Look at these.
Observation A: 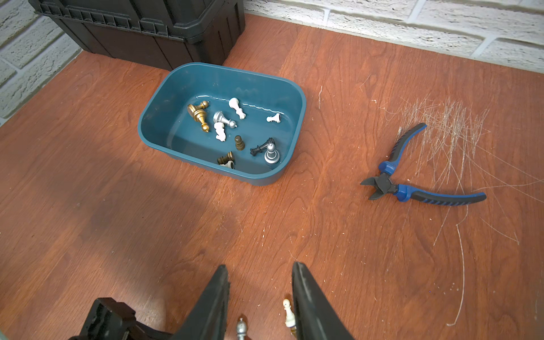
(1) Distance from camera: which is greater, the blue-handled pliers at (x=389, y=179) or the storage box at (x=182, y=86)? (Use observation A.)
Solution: The storage box
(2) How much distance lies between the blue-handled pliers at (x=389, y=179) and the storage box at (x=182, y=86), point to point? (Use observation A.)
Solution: 37.6 centimetres
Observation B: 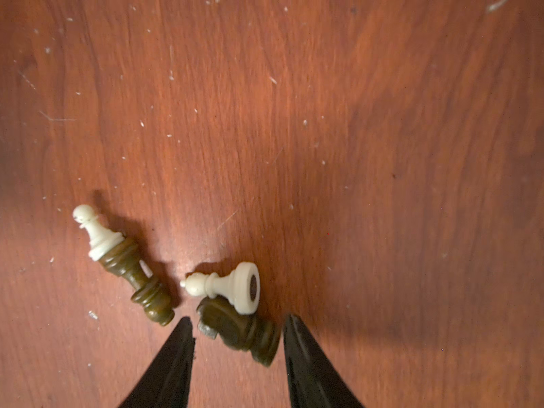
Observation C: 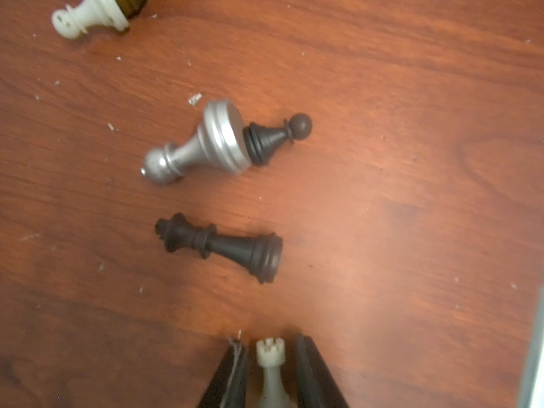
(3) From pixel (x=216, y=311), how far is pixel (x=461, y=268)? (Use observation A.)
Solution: 31.8 centimetres
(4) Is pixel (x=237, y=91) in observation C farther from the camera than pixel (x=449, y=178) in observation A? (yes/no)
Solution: No
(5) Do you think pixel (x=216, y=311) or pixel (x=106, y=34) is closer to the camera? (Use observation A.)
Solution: Pixel (x=216, y=311)
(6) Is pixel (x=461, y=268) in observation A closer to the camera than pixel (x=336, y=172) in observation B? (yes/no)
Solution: No
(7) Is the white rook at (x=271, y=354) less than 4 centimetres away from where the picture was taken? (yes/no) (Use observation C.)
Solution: No
